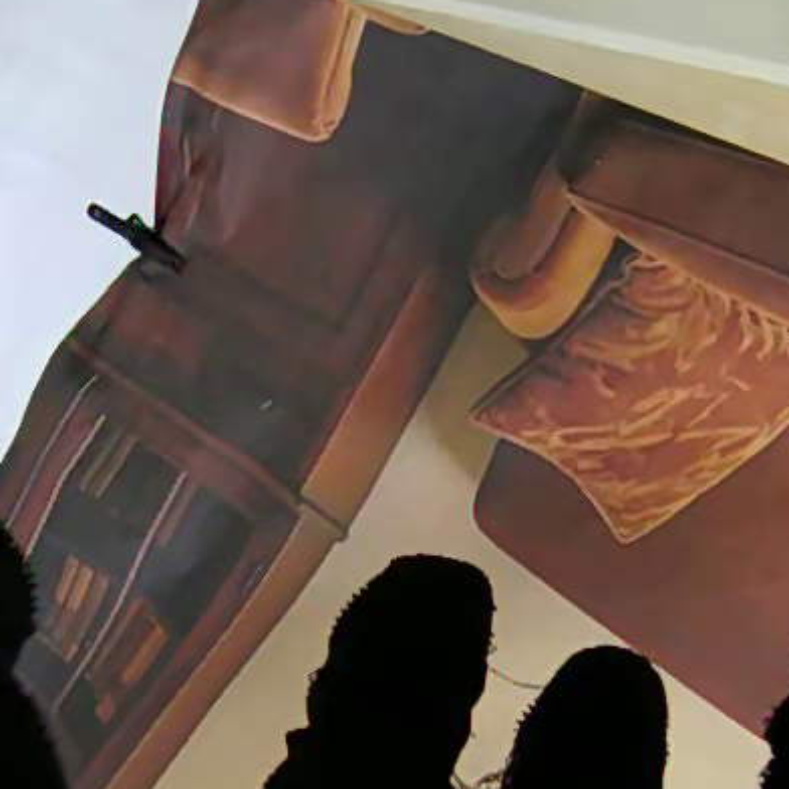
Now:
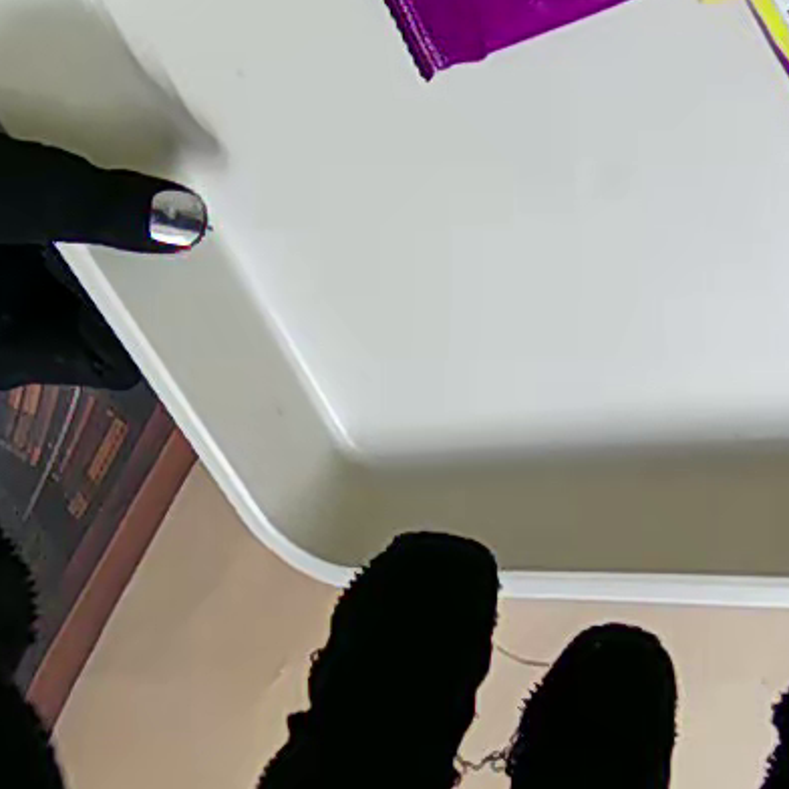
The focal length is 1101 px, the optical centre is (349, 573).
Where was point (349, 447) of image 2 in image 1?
hidden
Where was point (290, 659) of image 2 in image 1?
out of view
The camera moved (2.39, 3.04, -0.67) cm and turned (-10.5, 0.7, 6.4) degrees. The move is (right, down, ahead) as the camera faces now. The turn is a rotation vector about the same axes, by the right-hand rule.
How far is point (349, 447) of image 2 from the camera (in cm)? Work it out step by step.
Match in image 1: hidden, so can't triangulate
Depth by eye ≈ 39.2 cm
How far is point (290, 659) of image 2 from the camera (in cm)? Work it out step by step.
Match in image 1: out of view, so can't triangulate
Depth by eye ≈ 103.5 cm
